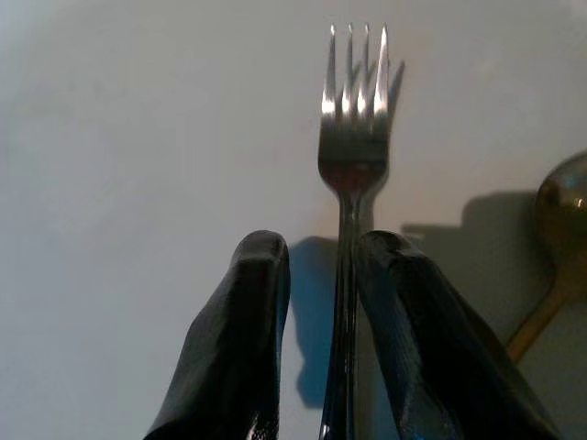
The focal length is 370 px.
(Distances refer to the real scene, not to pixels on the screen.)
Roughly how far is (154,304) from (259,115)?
80 millimetres

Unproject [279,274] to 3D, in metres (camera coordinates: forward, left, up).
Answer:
(0.083, 0.003, -0.013)

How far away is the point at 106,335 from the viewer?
0.381 feet

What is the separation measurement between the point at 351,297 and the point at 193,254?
0.176ft

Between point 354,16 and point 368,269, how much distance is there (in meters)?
0.125

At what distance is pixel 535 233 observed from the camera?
0.116 meters

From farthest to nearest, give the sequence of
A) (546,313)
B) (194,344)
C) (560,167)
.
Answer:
(560,167) > (546,313) > (194,344)

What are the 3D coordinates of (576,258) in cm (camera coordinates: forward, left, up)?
(10.7, -8.3, -1.2)

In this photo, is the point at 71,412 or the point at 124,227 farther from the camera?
the point at 124,227

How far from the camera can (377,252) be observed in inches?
3.50

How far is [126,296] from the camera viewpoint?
12.1 cm

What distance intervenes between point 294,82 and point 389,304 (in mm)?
108

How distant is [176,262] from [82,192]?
0.052m

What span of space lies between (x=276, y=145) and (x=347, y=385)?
0.282ft

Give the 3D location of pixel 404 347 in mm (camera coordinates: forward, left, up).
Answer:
(66, -20, -24)

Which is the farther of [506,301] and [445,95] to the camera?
[445,95]

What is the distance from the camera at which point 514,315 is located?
0.343 ft

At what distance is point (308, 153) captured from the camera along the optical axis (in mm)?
136

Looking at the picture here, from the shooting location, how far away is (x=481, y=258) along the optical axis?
0.372 feet

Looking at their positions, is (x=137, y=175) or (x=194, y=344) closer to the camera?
(x=194, y=344)

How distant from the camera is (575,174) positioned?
4.66 inches

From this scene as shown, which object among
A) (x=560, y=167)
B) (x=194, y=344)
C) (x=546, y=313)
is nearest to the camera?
(x=194, y=344)

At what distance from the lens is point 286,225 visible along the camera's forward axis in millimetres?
124
